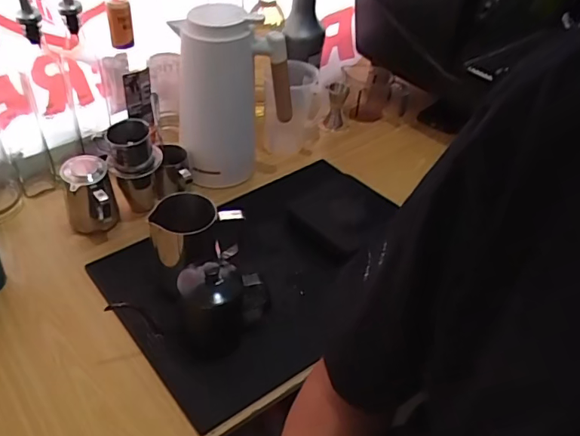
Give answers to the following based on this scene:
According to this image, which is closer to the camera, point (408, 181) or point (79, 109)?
point (79, 109)

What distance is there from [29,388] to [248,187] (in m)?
0.444

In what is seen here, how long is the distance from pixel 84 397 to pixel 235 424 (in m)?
0.174

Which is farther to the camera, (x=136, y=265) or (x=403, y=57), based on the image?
(x=403, y=57)

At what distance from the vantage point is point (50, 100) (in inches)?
28.70

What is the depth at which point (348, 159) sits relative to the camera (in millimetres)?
878

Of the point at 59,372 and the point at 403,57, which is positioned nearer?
the point at 59,372

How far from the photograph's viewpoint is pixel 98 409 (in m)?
0.496

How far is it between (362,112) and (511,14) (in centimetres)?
34.6

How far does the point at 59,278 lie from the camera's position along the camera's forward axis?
24.71 inches

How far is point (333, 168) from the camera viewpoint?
2.797 ft

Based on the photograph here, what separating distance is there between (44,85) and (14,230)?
0.224m

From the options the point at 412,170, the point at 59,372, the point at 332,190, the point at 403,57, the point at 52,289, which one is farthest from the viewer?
the point at 403,57

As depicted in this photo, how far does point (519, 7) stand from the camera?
1.081 meters

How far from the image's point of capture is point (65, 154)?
0.783 m

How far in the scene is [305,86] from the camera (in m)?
0.816

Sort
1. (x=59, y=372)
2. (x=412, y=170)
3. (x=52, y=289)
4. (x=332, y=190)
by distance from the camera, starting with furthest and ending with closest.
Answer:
(x=412, y=170)
(x=332, y=190)
(x=52, y=289)
(x=59, y=372)

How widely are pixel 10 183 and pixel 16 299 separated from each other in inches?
8.35

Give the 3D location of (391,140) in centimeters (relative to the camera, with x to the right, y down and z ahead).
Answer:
(17.3, -13.1, 92.5)

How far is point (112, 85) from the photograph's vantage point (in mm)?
769

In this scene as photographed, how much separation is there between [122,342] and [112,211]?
0.645 ft

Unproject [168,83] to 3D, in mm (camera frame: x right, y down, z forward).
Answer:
(-208, -225, 831)

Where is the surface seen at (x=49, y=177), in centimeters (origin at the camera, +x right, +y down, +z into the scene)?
(-38.8, -6.7, 74.7)
